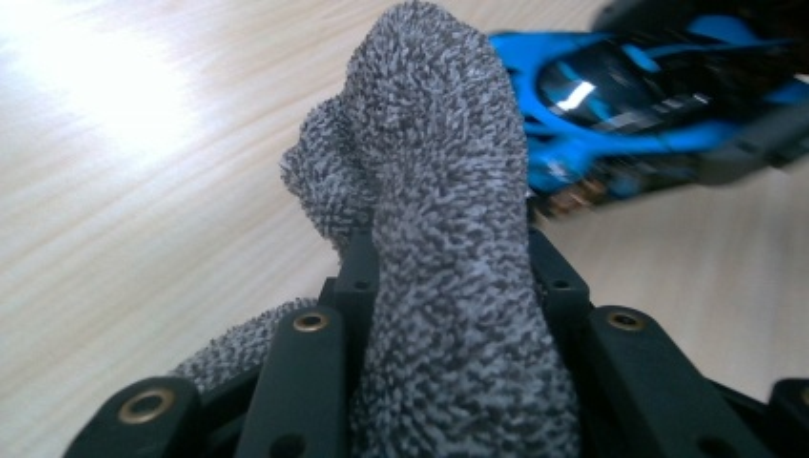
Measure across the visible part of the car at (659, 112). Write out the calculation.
Actual size: about 5.4 cm
Endpoints: (643, 33), (674, 186)
Apparent size = sqrt((674 - 643)^2 + (186 - 33)^2) = 156 px
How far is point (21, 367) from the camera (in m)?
0.133
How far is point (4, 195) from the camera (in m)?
0.168
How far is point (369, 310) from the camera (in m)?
0.077
